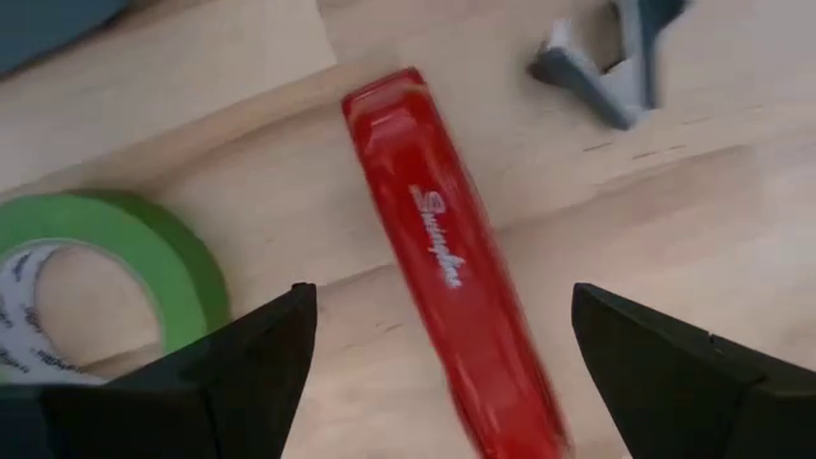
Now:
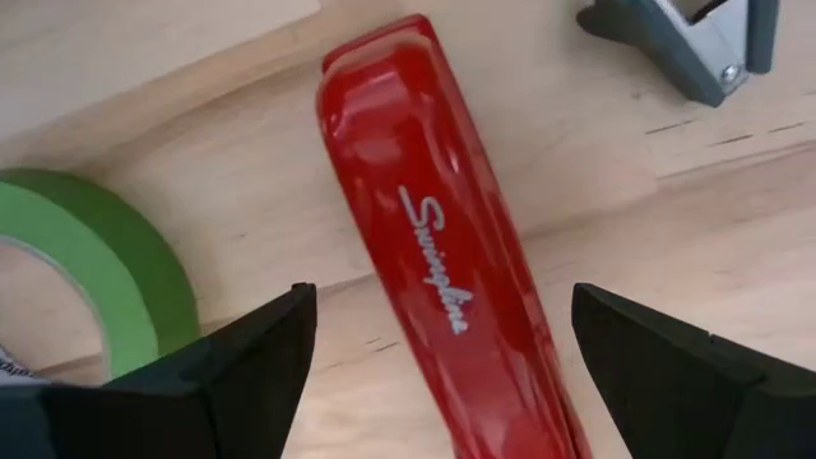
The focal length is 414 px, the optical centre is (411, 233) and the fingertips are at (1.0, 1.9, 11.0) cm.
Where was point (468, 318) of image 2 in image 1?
[461, 277]
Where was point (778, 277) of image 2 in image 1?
[688, 258]
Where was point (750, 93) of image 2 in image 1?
[649, 123]
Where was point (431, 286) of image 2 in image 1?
[433, 253]
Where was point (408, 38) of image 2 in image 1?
[412, 87]
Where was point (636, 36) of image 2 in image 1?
[570, 82]
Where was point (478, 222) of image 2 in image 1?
[465, 210]
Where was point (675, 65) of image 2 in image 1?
[598, 103]
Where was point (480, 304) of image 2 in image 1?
[471, 269]
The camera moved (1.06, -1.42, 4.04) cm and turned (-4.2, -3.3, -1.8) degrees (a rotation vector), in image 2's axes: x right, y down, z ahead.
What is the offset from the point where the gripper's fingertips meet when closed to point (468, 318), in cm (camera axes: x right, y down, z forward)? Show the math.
In image 1: (461, 277)
Lens distortion: small
Corrected for the turn = (461, 277) rotated by (4.2, 3.3, 1.8) degrees = (484, 249)
Shift in y = 249 - 318 = -69 px
Pixels from centre = 249 - 233 = 16 px
Depth = (focal length * move down - pixels from centre * move ahead) / shift = (414 * (-1.42) - 16 * 4.04) / (-69) = (-587.88 - 64.64) / (-69) = -652.52 / (-69) = 9.5 cm
Right of the camera = (x - centre x) * depth / focal length = (468 - 411) * 9.5 / 414 = 1.3 cm
Down from the camera = (y - centre y) * depth / focal length = (318 - 233) * 9.5 / 414 = 2.0 cm
From the fingertips = (right, down, depth) - fingertips = (1.3, 2.0, 9.5) - (1.0, 1.9, 11.0) = (0.3, 0.1, -1.5) cm
Between the fingers? yes
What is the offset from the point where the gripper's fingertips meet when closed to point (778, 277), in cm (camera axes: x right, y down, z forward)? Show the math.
In image 1: (688, 258)
Lens distortion: small
Corrected for the turn = (688, 258) rotated by (4.2, 3.3, 1.8) degrees = (723, 237)
Shift in x = 723 - 778 = -55 px
Pixels from centre = 723 - 411 = 312 px
Depth = (focal length * move right - pixels from centre * move ahead) / shift = (414 * 1.06 - 312 * 4.04) / (-55) = (438.84 - 1260.48) / (-55) = -821.64 / (-55) = 14.9 cm
Right of the camera ~ 13.4 cm
Down from the camera ~ 1.6 cm
From the fingertips = (right, down, depth) - fingertips = (13.4, 1.6, 14.9) - (1.0, 1.9, 11.0) = (12.4, -0.3, 3.9) cm
Between the fingers? no
